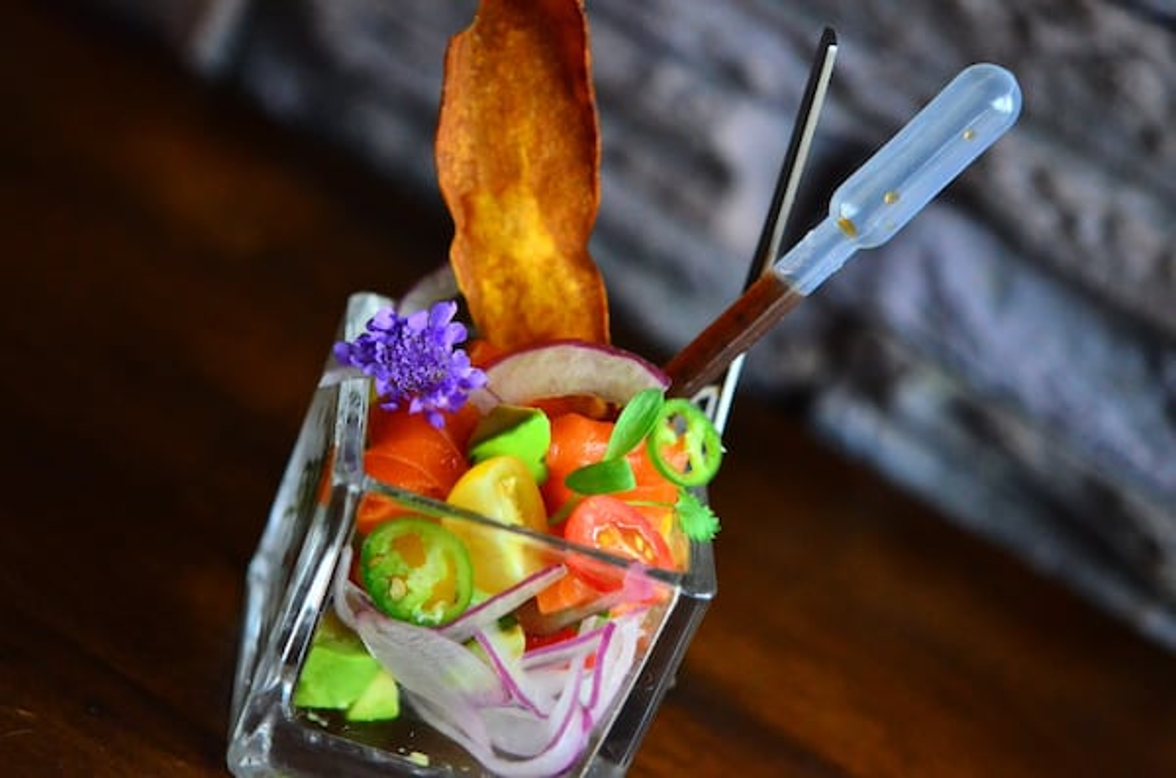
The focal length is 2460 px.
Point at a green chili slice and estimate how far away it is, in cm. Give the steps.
Pixel: (416, 571)
Opposite edges: (365, 539), (467, 604)
Size in the image = sqrt((467 - 365)^2 + (604 - 539)^2) = 121 px
Actual size: about 1.8 cm
Depth = focal length * actual size / size in the image = 2460 * 1.8 / 121 = 36.6 cm
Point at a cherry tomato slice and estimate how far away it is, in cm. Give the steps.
Pixel: (612, 539)
Opposite edges: (567, 524), (673, 561)
Size in the image = sqrt((673 - 567)^2 + (561 - 524)^2) = 112 px
Actual size: about 1.8 cm
Depth = focal length * actual size / size in the image = 2460 * 1.8 / 112 = 39.5 cm
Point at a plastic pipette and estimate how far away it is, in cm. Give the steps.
Pixel: (863, 212)
Opposite edges: (671, 389), (1012, 75)
Size in the image = sqrt((1012 - 671)^2 + (389 - 75)^2) = 464 px
Actual size: about 7.2 cm
Depth = focal length * actual size / size in the image = 2460 * 7.2 / 464 = 38.2 cm
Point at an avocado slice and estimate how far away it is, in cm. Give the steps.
Pixel: (345, 675)
Opposite edges: (310, 641), (392, 718)
Size in the image = sqrt((392 - 310)^2 + (718 - 641)^2) = 112 px
Actual size: about 1.8 cm
Depth = focal length * actual size / size in the image = 2460 * 1.8 / 112 = 39.5 cm
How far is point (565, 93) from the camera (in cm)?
42.9
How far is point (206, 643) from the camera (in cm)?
43.0
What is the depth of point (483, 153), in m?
0.429
